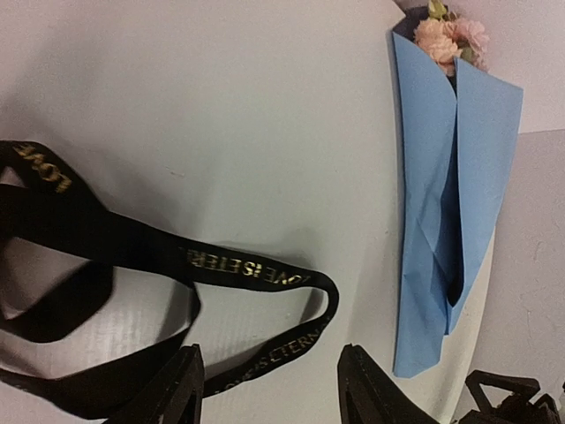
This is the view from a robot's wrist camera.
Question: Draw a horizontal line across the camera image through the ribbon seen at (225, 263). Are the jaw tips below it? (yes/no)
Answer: yes

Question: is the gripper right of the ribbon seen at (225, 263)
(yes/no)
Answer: yes

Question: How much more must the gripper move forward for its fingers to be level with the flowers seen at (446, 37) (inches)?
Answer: 12

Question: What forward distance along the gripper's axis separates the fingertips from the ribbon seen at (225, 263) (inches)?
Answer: 4

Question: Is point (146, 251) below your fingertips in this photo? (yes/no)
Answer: no

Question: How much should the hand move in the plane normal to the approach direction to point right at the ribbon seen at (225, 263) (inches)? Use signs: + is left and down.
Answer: [1, 1]

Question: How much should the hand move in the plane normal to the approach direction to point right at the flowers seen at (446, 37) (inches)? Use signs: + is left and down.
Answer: [-9, -6]

